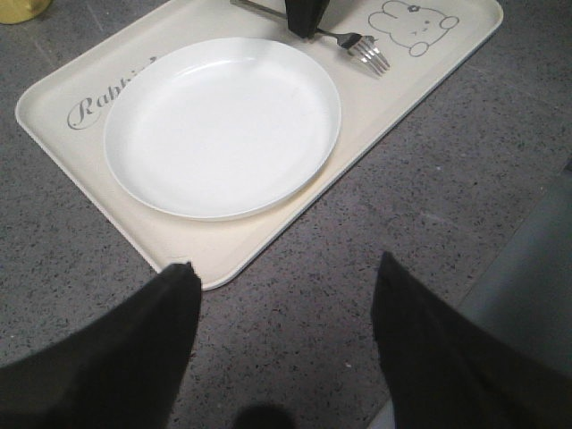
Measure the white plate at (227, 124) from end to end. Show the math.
True size ≈ 18.2 cm
Edge pixels: (105, 128), (339, 128)
Size in pixels = 339 - 105 = 234 px
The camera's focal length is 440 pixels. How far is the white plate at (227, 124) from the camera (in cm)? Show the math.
Depth = focal length · true size / size in pixels = 440 · 18.2 / 234 = 34.2 cm
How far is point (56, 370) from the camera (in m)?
0.07
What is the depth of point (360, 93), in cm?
36.9
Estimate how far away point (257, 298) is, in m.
0.28
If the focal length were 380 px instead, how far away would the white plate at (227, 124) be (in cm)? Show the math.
Depth = focal length · true size / size in pixels = 380 · 18.2 / 234 = 29.6 cm
